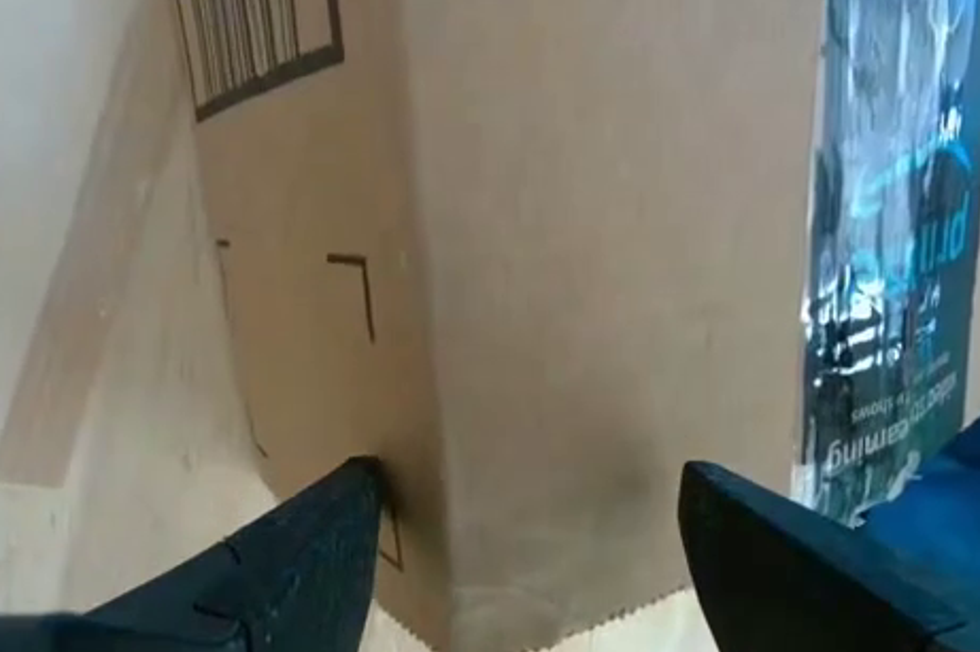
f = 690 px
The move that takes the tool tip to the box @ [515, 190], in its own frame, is 0.1 centimetres to the left, 4.7 centimetres up and 0.2 centimetres forward.
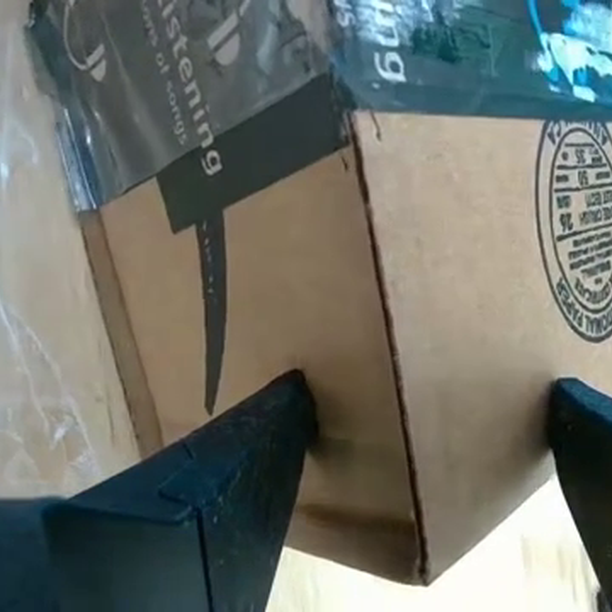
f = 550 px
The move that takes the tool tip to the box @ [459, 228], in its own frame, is 0.5 centimetres to the right, 3.7 centimetres up and 0.7 centimetres back.
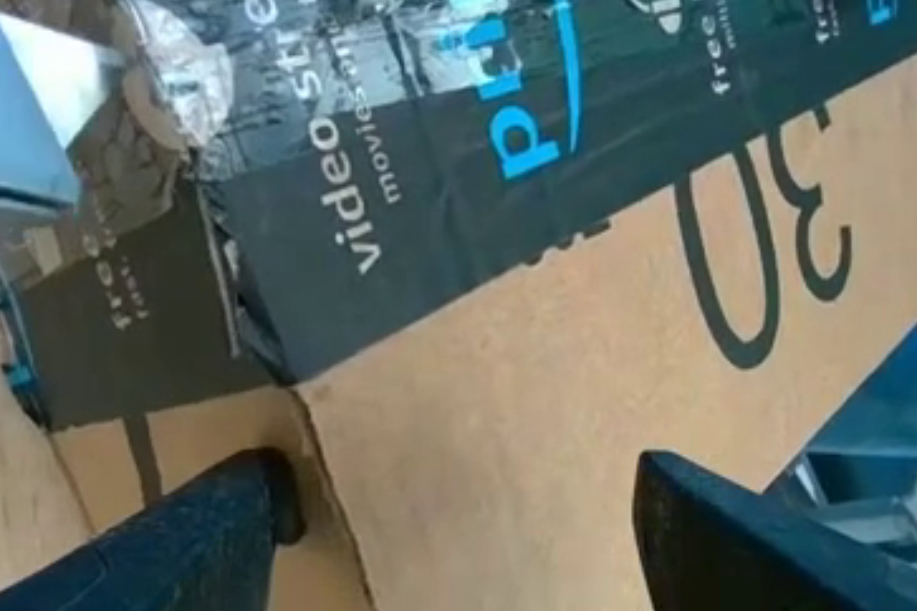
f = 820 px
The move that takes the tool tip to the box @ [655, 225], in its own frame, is 4.4 centimetres to the right, 2.5 centimetres up and 5.5 centimetres forward.
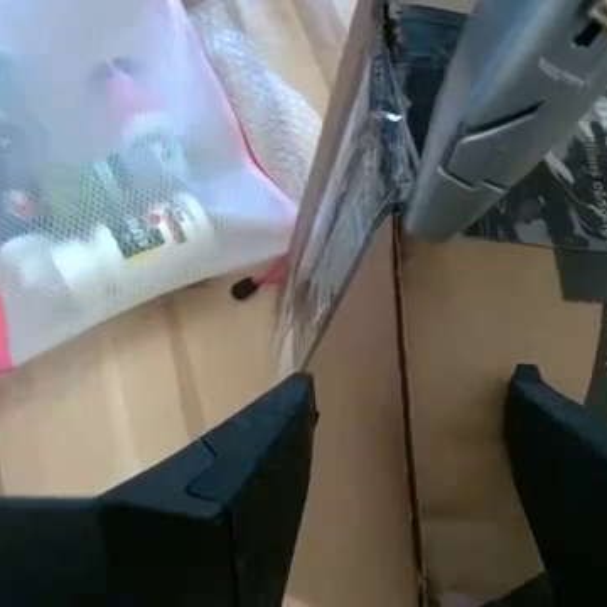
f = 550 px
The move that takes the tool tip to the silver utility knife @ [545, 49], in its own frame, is 1.9 centimetres to the right, 6.4 centimetres up and 0.6 centimetres back.
